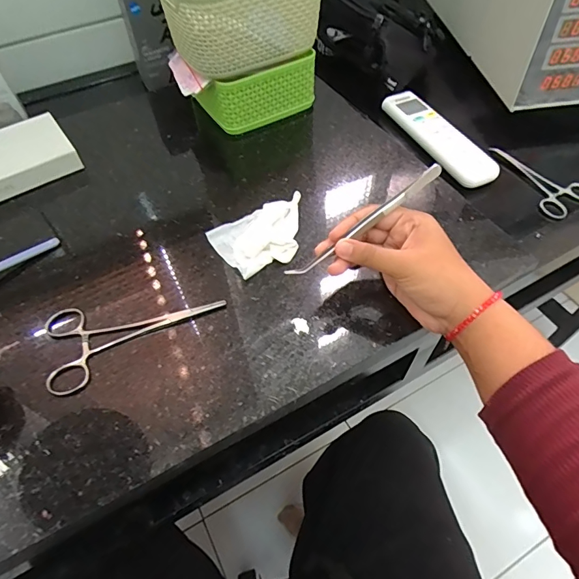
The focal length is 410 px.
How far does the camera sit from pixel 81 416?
12.11 inches

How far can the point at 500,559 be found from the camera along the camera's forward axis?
0.88 m

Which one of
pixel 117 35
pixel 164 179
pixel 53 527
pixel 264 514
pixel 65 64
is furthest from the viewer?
pixel 264 514

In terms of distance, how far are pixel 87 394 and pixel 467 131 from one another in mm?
544

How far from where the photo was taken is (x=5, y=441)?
0.30 m

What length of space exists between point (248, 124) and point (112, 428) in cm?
36.4

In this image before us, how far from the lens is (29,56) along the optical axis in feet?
1.67

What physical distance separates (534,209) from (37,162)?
0.53 meters

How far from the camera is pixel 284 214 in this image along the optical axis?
40.9 centimetres

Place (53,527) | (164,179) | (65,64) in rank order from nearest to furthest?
(53,527) < (164,179) < (65,64)

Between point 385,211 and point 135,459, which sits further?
point 385,211

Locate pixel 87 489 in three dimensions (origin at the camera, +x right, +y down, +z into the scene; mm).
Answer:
(-136, 135, 279)

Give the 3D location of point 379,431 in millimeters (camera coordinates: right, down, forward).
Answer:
(130, 204, 596)

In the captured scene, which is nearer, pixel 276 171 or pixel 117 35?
pixel 276 171

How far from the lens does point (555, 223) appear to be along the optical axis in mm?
430

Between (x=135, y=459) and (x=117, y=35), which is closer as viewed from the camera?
(x=135, y=459)

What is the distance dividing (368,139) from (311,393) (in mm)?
313

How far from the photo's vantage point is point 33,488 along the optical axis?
279 mm

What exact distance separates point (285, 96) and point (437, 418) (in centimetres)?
86.3

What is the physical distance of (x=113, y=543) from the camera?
1.202 ft

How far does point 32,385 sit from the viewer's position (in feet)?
1.05

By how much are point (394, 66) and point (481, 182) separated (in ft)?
0.61

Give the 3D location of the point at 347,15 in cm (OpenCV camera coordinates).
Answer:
(7.8, -36.9, 55.7)
